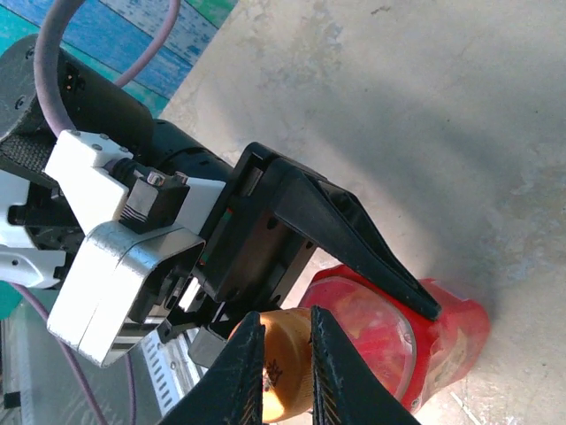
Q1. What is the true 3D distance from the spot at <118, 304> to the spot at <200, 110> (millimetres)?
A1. 483

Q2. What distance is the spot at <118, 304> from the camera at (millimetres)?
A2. 99

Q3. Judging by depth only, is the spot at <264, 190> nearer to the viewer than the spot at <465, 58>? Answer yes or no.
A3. yes

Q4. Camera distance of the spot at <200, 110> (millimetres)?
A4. 539

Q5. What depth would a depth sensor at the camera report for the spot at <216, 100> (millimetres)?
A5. 519

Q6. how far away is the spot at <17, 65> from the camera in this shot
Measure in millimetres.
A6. 156

